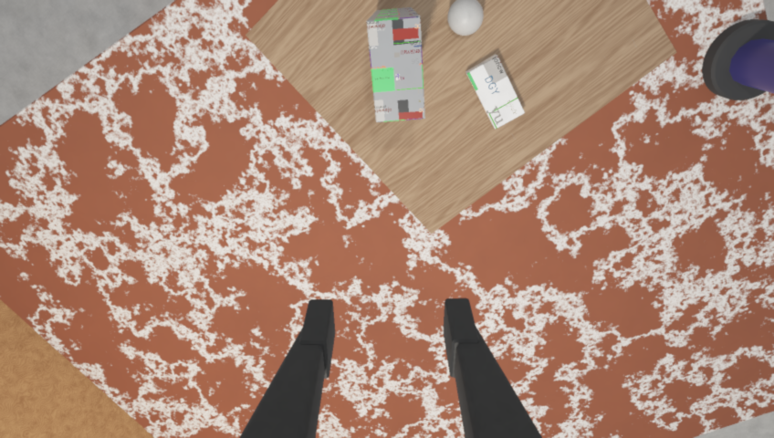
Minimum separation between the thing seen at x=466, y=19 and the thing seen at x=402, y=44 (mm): 40 mm
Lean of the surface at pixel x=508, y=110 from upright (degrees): 90 deg
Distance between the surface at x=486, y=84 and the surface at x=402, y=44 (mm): 236 mm
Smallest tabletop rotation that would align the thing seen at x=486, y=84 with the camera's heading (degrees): 33 deg
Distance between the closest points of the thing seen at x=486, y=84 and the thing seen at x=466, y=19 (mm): 38 mm
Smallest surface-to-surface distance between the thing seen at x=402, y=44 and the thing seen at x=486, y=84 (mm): 61 mm
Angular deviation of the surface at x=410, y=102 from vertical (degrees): 90 deg
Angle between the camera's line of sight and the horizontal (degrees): 64 deg
